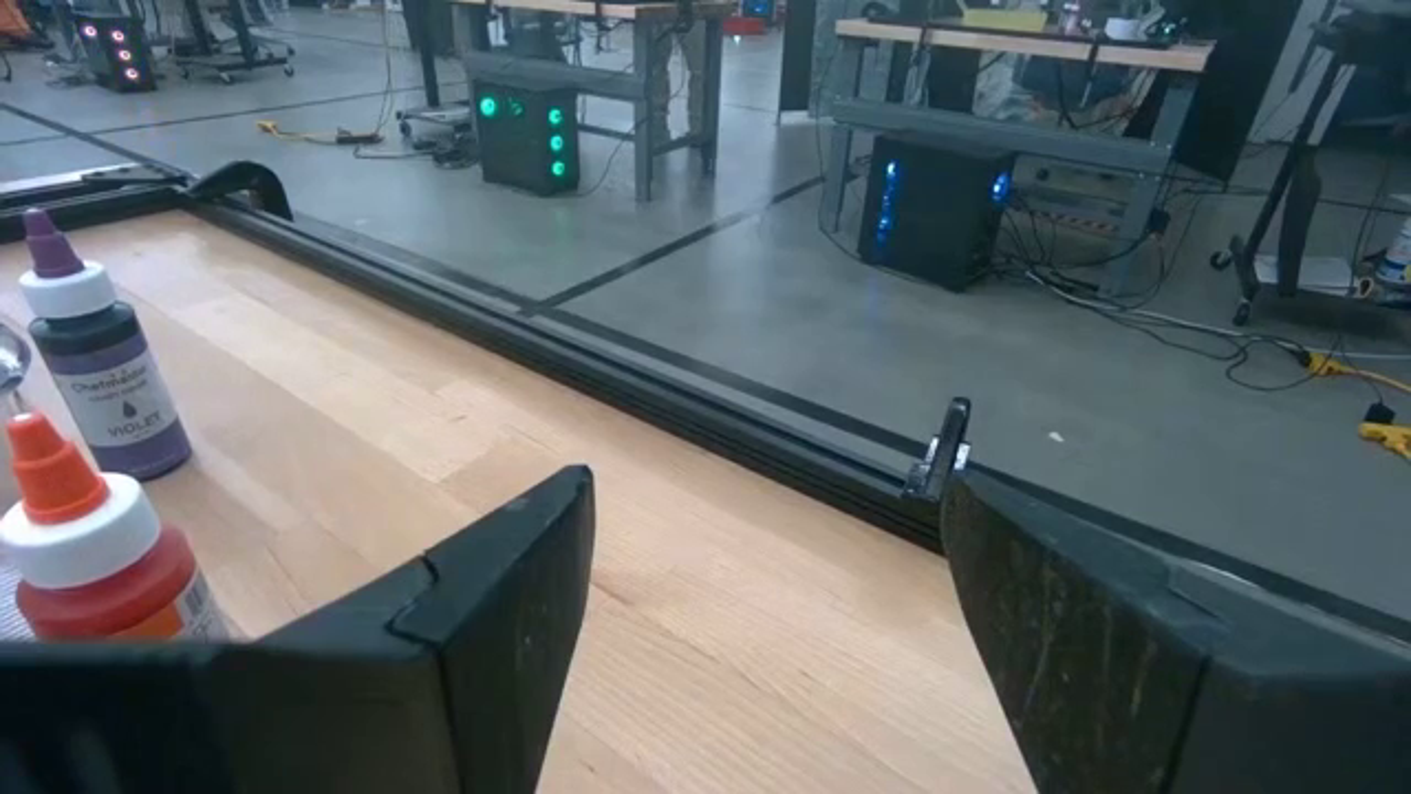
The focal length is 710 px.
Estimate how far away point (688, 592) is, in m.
0.272
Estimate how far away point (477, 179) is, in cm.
355.4
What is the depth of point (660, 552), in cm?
28.8
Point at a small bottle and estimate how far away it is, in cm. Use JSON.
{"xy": [84, 329], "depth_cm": 28.7}
